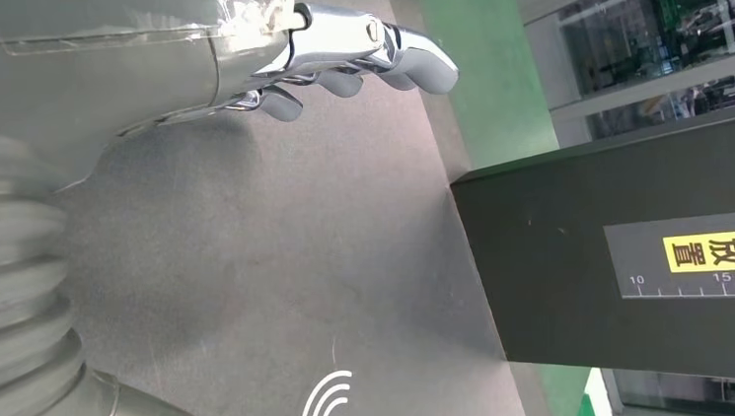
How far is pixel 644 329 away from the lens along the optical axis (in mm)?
267

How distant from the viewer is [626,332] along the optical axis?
0.274 m

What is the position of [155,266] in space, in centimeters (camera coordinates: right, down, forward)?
(-7.5, 2.1, 14.7)

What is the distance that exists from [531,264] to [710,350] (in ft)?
0.347

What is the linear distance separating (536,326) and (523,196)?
3.86 inches

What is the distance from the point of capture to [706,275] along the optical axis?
0.239 m

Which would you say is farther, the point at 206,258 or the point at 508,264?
the point at 508,264

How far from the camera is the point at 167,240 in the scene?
15.2 cm

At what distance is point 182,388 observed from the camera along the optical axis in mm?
147

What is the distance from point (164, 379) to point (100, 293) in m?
0.037

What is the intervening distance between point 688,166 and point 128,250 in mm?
268

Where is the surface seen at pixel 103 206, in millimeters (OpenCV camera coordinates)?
(-87, 0, 136)

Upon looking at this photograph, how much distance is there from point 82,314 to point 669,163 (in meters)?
0.278

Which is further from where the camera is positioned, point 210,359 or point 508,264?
point 508,264

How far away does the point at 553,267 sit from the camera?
0.952 feet

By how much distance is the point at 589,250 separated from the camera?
273 mm

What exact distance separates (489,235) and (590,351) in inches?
3.99

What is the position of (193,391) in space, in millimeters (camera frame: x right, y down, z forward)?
(-62, 66, 150)

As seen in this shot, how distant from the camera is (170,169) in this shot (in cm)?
15.7

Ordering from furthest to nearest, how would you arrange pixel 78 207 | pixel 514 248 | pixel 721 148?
pixel 514 248 > pixel 721 148 > pixel 78 207

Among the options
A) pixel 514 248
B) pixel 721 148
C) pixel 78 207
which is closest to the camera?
pixel 78 207

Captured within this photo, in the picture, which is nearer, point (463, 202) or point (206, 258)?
point (206, 258)

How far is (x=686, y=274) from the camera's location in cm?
24.5
